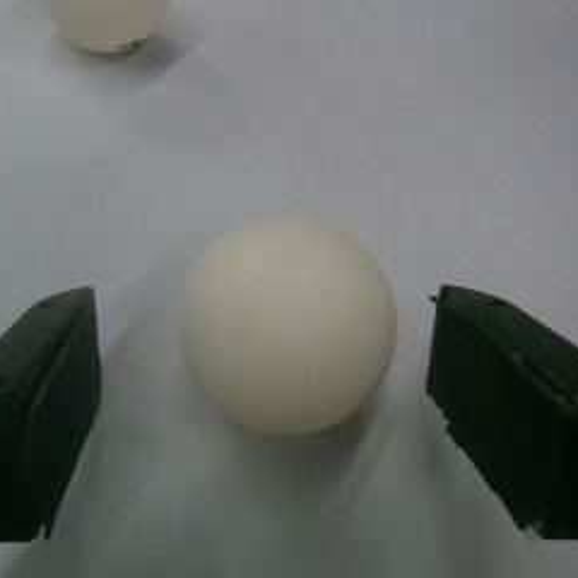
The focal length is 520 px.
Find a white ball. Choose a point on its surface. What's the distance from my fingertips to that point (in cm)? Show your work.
Where the fingertips would meet: at (259, 323), depth ~ 11.4 cm
White ball: at (287, 314), depth ~ 8.2 cm
Forward = object depth - fingertip depth = 8.2 - 11.4 = -3.2 cm
Right of the fingertips ~ 0.2 cm
Down from the fingertips ~ -0.4 cm
Straight-line distance = sqrt(forward**2 + right**2 + down**2) = sqrt((-3.2)**2 + 0.2**2 + (-0.4)**2) = 3.2 cm
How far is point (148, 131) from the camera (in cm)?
15.2
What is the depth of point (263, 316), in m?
0.083
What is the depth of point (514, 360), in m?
0.072
